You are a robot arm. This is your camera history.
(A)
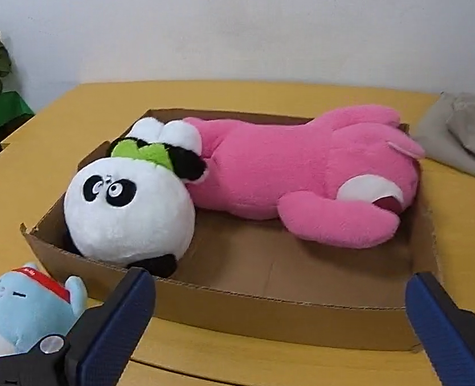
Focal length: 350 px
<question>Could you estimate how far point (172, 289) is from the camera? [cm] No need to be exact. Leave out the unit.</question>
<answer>31</answer>
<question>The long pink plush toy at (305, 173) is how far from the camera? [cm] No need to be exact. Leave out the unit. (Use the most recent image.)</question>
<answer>41</answer>
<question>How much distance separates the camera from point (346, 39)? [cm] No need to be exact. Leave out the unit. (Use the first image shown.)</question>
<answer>80</answer>
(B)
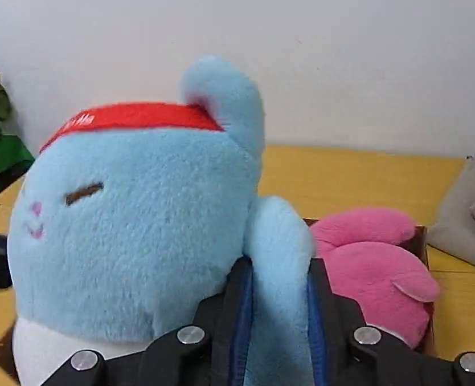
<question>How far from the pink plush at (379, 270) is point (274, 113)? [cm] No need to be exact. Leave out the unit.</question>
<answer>58</answer>
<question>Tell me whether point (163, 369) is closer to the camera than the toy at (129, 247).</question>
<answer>yes</answer>
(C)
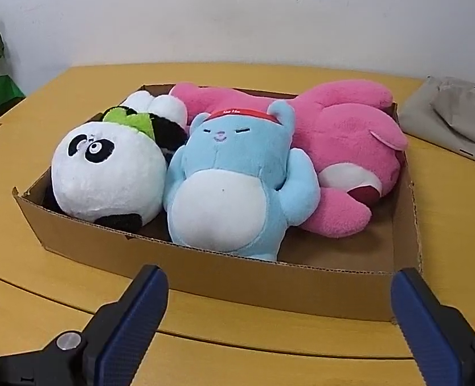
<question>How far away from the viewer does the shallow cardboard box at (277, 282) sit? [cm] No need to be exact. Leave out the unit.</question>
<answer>31</answer>
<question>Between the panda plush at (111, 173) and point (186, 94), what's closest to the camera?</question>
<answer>panda plush at (111, 173)</answer>
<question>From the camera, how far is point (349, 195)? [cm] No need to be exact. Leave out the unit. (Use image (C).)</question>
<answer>37</answer>
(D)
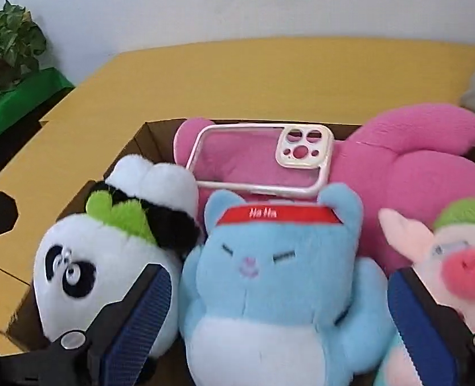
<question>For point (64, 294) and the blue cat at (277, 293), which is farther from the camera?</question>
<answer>point (64, 294)</answer>
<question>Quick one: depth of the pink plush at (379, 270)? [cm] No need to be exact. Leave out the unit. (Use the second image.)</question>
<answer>31</answer>
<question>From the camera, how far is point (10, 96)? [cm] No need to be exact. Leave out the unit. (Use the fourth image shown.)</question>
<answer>104</answer>
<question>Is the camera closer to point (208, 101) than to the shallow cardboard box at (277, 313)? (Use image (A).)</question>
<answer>no</answer>
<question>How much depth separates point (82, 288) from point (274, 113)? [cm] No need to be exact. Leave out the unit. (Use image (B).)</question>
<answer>72</answer>
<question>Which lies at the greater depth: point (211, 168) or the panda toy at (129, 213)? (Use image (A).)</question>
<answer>point (211, 168)</answer>
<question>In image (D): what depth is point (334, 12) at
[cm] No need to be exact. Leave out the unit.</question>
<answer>76</answer>
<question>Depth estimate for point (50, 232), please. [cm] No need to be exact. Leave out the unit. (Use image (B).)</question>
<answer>10</answer>
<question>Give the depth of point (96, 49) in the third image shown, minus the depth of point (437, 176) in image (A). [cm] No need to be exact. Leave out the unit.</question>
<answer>46</answer>
